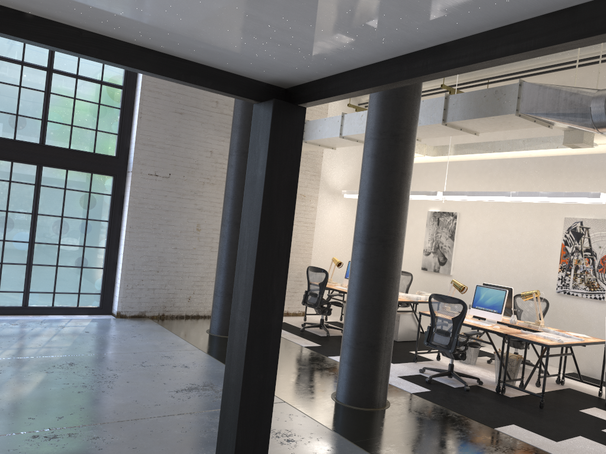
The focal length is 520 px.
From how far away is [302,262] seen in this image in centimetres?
1011

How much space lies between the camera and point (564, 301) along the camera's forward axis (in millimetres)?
8099

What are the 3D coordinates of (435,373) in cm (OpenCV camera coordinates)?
(173, 182, 687)

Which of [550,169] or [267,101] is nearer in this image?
[267,101]

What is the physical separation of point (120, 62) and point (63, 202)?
676cm

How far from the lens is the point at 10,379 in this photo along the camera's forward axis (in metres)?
4.90

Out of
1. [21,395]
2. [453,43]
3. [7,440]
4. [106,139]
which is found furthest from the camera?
[106,139]

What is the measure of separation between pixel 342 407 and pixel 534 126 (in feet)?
11.3

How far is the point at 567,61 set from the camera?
7.38 metres

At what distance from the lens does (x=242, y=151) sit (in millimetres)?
7690

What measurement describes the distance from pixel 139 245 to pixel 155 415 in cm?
432

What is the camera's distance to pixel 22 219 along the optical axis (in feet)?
25.0

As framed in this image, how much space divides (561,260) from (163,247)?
20.7 feet

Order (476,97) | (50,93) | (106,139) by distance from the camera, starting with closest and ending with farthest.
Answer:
(476,97), (50,93), (106,139)

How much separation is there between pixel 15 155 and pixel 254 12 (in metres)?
7.20

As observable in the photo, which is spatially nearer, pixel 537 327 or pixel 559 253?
pixel 537 327

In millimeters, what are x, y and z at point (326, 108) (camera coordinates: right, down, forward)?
(453, -2458, 10175)

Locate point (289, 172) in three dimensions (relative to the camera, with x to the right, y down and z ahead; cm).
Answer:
(-6, -25, 211)

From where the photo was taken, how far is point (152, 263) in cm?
844

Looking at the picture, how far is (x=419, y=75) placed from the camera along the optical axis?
1.59 meters

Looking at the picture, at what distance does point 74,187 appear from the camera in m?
7.99

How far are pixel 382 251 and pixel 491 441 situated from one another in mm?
1967
